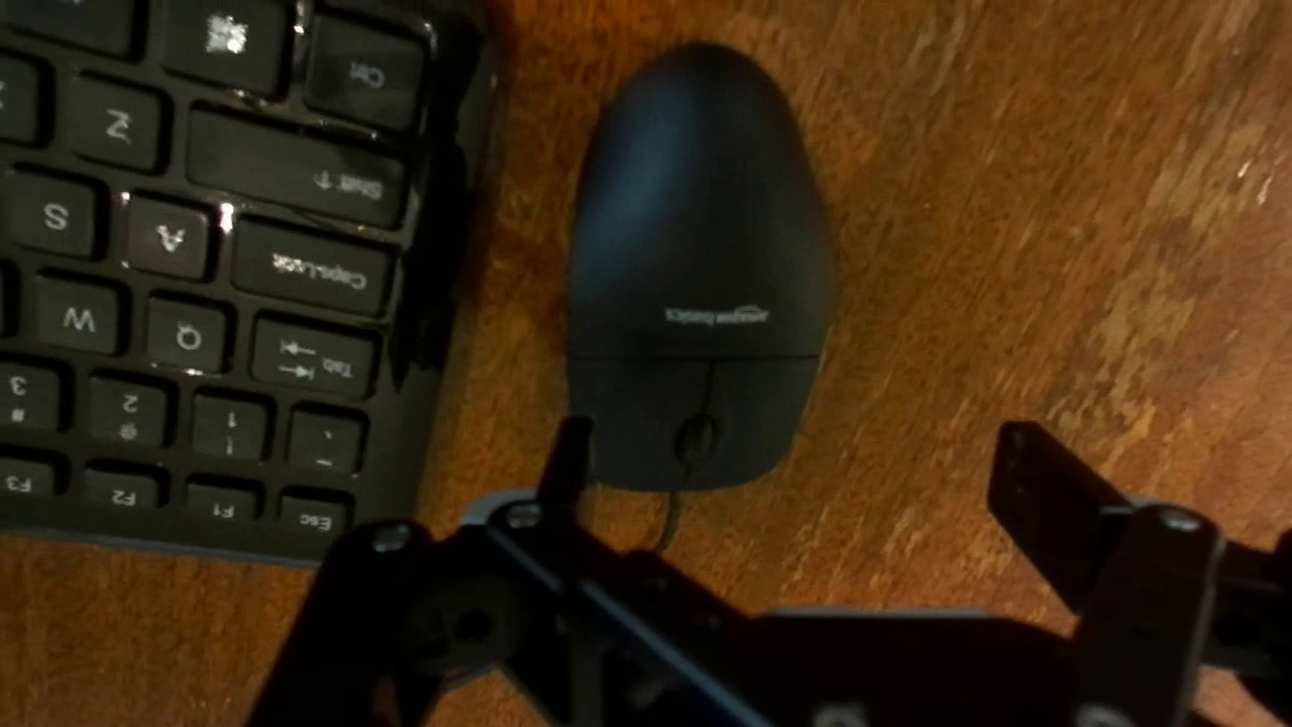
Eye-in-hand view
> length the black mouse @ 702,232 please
105mm
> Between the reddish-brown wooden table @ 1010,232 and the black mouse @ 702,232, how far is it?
96mm
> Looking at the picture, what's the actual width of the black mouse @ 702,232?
59mm
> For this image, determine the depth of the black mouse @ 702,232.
149mm
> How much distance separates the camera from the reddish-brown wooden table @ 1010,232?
194mm
